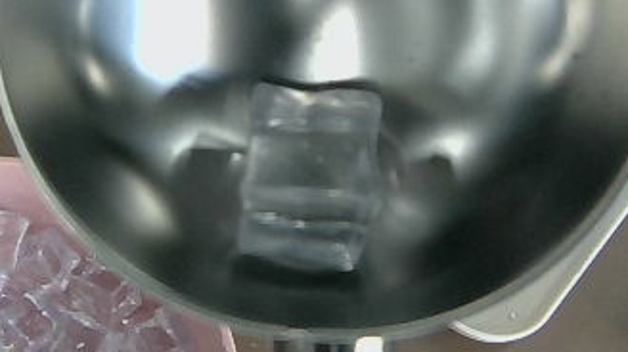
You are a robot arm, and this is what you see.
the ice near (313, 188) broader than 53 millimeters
Nope
